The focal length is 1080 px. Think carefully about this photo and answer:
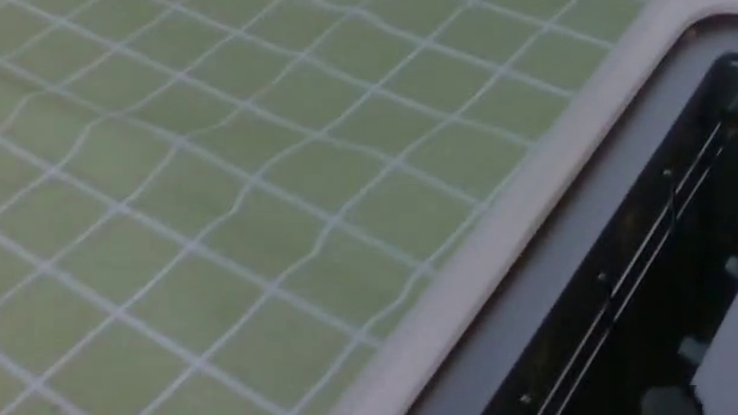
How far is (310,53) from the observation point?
579mm

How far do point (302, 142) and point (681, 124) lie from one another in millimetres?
307

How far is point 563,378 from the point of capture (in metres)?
0.215

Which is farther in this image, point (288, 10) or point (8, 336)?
point (288, 10)

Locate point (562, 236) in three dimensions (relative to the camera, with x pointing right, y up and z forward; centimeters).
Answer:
(4.0, -0.6, 22.0)

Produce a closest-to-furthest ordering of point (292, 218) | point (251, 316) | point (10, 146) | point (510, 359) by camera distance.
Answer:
point (510, 359) < point (251, 316) < point (292, 218) < point (10, 146)

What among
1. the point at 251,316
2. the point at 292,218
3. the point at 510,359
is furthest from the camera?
the point at 292,218

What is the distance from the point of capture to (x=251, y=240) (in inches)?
19.12

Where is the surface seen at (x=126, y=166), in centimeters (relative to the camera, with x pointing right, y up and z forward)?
(-11.4, 1.9, 54.4)

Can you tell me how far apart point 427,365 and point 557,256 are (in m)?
0.036

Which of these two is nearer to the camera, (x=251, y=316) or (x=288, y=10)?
(x=251, y=316)

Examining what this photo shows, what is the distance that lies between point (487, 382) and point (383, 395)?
0.019m

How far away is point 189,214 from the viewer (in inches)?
20.02

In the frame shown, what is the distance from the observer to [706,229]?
0.847ft

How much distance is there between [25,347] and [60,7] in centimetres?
26.4

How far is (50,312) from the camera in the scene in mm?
483

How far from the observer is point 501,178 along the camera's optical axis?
0.479 meters

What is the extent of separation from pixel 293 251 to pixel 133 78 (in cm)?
17.5

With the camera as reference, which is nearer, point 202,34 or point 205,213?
point 205,213

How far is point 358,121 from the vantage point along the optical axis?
1.738 feet

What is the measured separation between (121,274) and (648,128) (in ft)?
1.012

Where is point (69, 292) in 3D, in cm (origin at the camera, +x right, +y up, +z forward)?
(-12.5, -3.6, 48.9)

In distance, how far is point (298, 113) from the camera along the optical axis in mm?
545
